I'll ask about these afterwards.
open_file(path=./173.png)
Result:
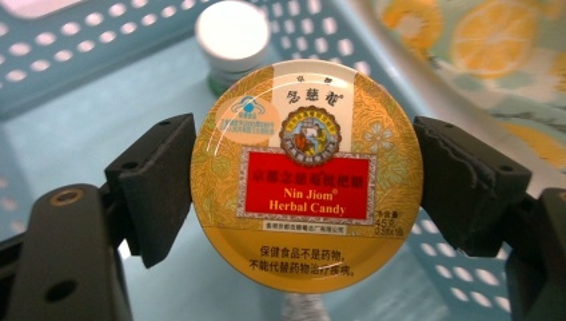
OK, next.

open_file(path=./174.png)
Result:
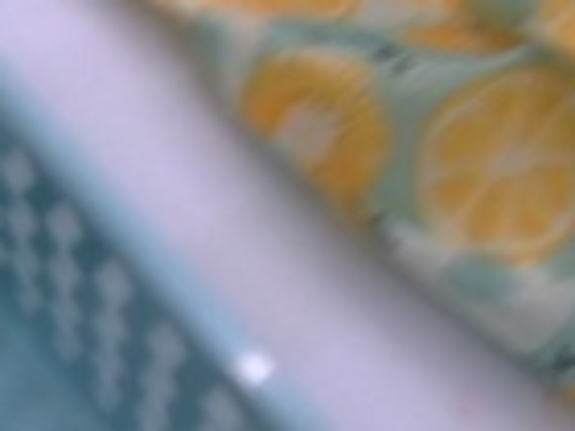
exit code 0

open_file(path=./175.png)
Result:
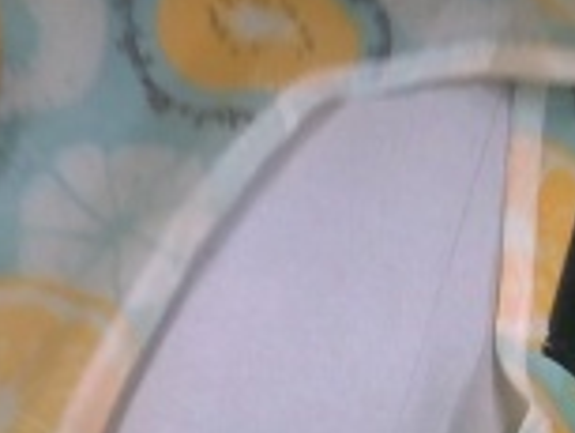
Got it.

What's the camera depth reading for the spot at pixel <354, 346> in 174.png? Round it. 23 cm.
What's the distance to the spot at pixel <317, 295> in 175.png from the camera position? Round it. It's roughly 17 cm from the lens.
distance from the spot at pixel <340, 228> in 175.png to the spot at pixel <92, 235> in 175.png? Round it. approx 5 cm
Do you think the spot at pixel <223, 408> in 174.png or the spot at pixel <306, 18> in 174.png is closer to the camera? That's the spot at pixel <223, 408> in 174.png.
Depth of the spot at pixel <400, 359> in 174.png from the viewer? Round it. Its depth is about 23 cm.
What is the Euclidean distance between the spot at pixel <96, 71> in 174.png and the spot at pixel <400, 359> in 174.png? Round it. About 12 cm.
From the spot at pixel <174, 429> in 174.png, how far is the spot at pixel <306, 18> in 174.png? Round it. They're about 13 cm apart.
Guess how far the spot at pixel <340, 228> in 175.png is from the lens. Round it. I'd say 18 cm.
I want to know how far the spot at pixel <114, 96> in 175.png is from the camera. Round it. Somewhere near 17 cm.
